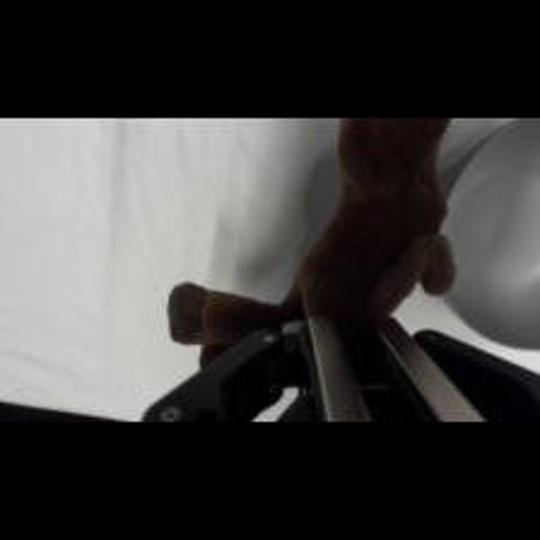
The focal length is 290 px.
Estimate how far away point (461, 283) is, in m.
0.260
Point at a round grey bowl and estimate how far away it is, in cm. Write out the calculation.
Pixel: (492, 225)
Edge pixels: (491, 138), (491, 341)
Size in pixels = 341 − 138 = 203 px
Actual size ≈ 16.9 cm
Distance = focal length × actual size / size in pixels = 290 × 16.9 / 203 = 24.1 cm
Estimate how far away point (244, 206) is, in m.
0.261
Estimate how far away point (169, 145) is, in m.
0.248
